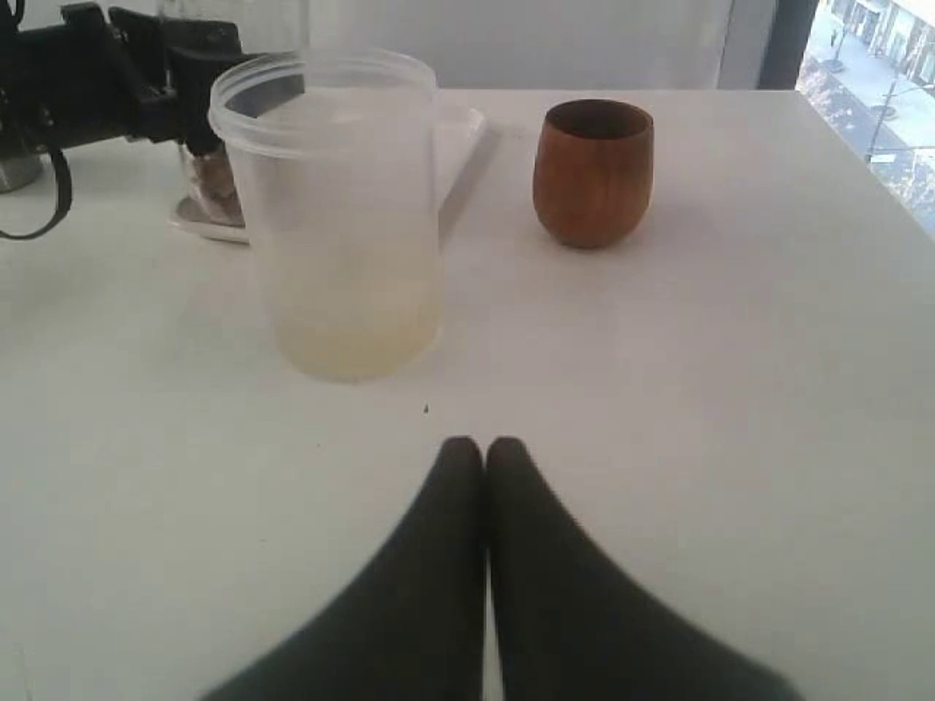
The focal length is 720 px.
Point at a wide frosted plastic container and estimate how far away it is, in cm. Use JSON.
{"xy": [326, 130], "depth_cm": 28.0}
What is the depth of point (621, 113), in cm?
46.3
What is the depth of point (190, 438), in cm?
34.0
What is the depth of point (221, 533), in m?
0.297
